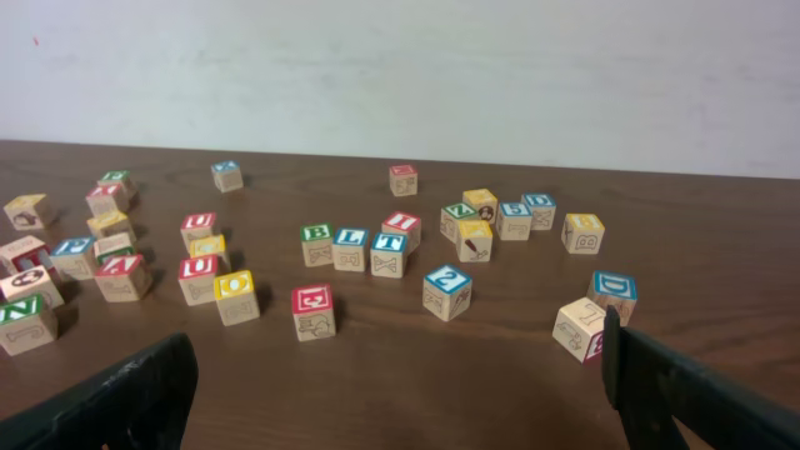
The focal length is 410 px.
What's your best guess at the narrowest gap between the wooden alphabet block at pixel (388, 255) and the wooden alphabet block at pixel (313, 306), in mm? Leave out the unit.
60

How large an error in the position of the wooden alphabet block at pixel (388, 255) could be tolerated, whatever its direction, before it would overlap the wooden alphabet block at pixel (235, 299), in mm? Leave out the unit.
104

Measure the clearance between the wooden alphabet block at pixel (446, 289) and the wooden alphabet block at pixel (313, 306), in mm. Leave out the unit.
75

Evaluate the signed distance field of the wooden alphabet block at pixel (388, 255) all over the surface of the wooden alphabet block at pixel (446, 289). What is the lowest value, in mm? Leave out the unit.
38

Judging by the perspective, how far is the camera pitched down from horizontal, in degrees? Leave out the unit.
32

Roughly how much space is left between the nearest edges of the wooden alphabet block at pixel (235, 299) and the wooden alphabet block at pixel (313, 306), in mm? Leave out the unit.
33

